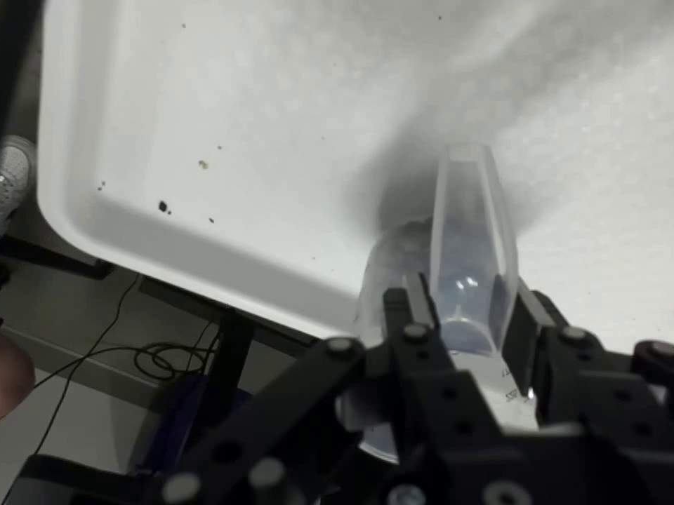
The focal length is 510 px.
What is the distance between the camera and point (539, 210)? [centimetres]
approx. 23.1 centimetres
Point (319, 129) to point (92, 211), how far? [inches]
approx. 4.8 inches
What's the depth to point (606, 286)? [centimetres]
approx. 26.0 centimetres
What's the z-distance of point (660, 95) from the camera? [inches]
approx. 7.3 inches
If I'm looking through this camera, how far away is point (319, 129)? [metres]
approx. 0.216 metres
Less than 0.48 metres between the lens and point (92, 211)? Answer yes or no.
yes
